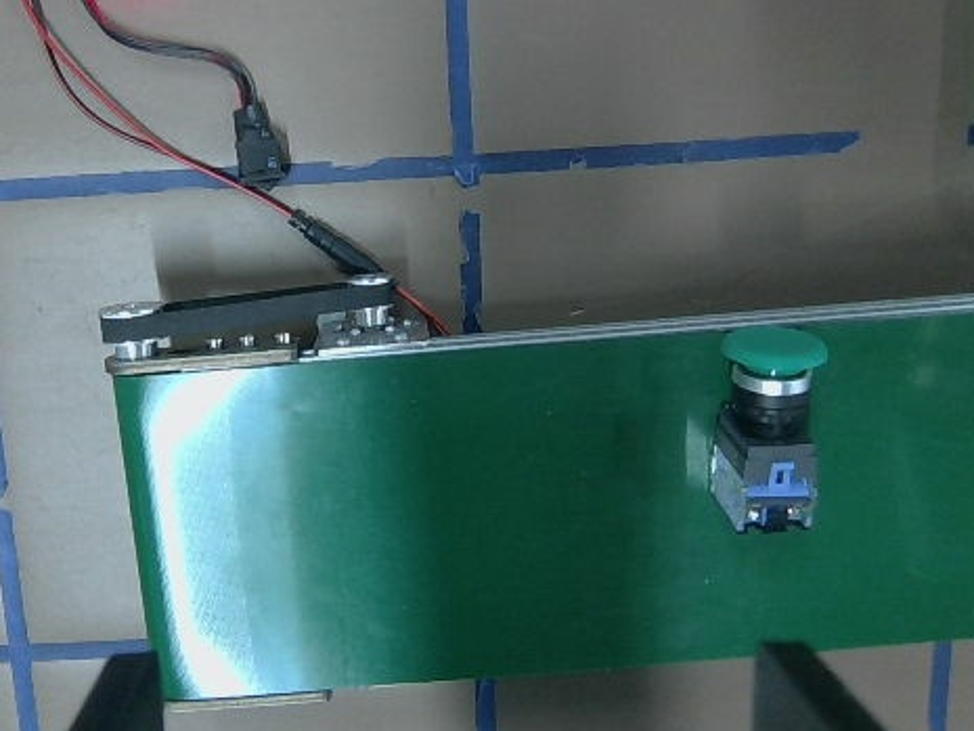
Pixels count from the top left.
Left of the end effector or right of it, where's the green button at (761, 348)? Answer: right
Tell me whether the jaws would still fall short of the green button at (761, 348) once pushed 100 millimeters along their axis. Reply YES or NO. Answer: YES
